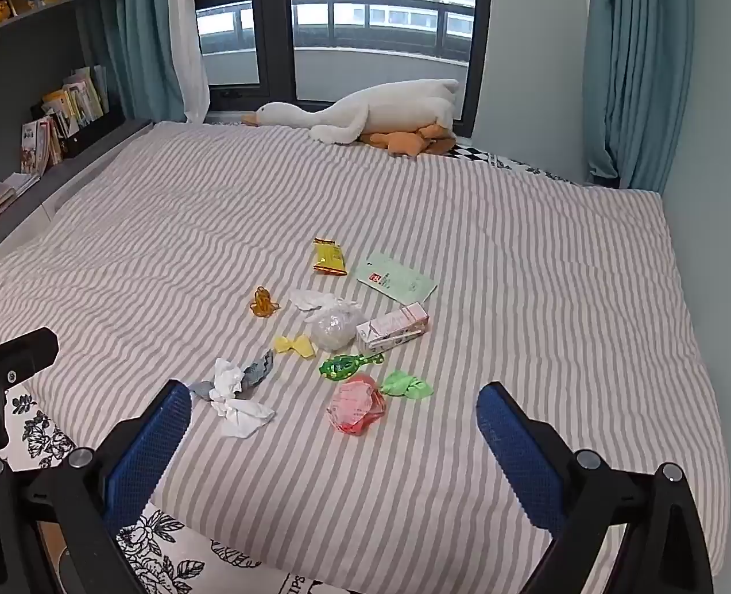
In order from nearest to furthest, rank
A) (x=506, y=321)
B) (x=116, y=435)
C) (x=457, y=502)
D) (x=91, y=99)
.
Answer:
(x=116, y=435), (x=457, y=502), (x=506, y=321), (x=91, y=99)

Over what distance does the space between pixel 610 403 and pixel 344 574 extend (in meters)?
0.511

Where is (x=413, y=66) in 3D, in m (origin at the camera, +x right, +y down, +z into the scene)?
(0.205, -0.886, 1.150)

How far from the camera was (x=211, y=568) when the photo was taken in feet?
1.117

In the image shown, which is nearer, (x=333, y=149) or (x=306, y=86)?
(x=333, y=149)

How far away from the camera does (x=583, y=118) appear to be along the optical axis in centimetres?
89.7

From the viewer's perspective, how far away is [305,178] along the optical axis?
2.974 ft

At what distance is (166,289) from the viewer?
0.638 metres

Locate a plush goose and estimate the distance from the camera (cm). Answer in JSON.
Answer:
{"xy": [362, 113], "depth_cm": 97.5}

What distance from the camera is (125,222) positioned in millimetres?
772

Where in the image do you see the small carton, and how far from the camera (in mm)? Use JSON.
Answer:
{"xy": [394, 334], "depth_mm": 563}

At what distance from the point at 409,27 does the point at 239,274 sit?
1125mm

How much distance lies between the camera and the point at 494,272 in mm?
707

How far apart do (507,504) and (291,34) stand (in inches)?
61.71

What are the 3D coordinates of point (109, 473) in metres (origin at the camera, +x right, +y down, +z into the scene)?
(-0.058, 0.042, 0.058)

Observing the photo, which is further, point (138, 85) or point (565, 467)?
point (138, 85)

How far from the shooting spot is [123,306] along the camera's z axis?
0.596m

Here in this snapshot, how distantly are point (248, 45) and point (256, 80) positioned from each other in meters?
0.173

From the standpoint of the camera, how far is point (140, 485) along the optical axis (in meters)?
0.068
